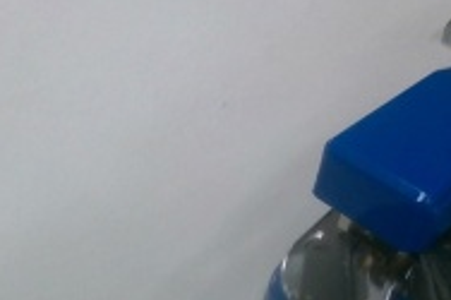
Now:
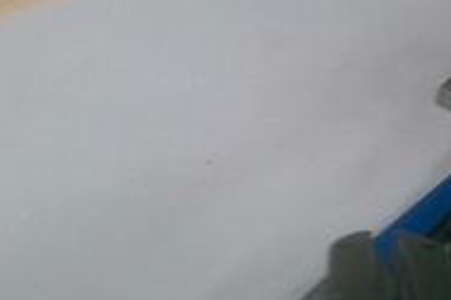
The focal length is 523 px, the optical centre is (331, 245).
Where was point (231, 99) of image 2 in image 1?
[235, 49]
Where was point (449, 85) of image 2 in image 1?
out of view
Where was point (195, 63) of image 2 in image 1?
[196, 17]
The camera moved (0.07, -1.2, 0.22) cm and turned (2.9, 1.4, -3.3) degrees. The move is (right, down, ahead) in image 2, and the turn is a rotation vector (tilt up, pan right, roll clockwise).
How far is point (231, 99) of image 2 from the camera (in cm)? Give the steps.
Same point in image 1: (235, 49)
Lens distortion: small
Without the rotation = (235, 49) rotated by (-2.9, -1.4, 3.3) degrees = (234, 72)
Shift in y = 72 - 99 = -27 px
Pixels from centre = 72 - 245 = -173 px
Depth = (focal length * move down - pixels from centre * move ahead) / shift = (523 * (-1.2) - (-173) * 0.22) / (-27) = (-627.6 - (-38.06)) / (-27) = -589.54 / (-27) = 21.8 cm
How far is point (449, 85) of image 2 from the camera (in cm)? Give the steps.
Same point in image 1: out of view, so can't triangulate
Depth: about 23.1 cm
